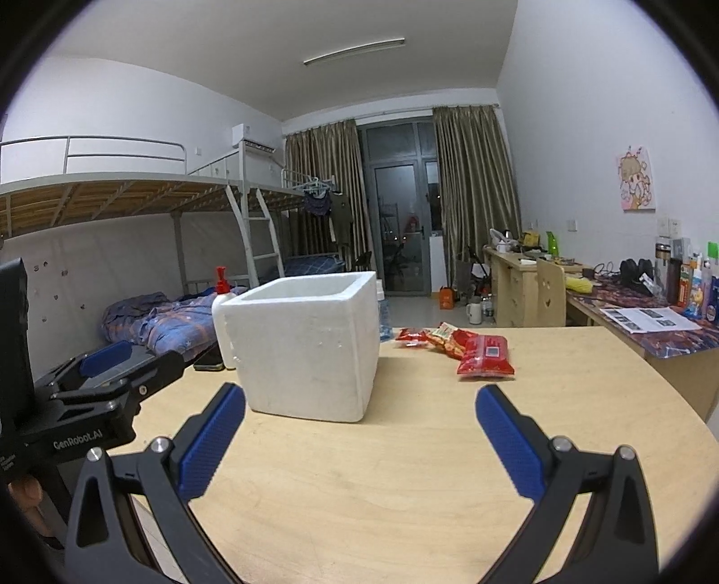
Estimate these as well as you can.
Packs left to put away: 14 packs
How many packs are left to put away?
14 packs
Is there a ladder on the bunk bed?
Yes, a metal ladder leads up to the top bunk.
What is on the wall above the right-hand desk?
A cartoon picture
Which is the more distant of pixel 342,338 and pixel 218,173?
The farther one is pixel 218,173.
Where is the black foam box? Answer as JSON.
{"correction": "the foam box is white, not black", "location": "on the wooden table"}
